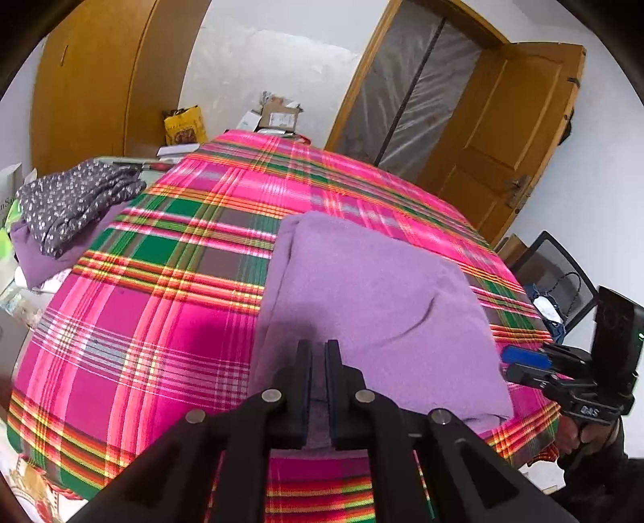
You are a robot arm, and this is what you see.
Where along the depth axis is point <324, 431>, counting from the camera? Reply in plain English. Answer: Measured from the camera, point <324, 431> is 11.3 cm away.
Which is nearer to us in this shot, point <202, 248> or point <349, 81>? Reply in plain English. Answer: Depth-wise, of point <202, 248> and point <349, 81>, the nearer is point <202, 248>.
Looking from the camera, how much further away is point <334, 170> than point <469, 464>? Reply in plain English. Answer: Depth-wise, point <334, 170> exceeds point <469, 464> by 45.3 cm.
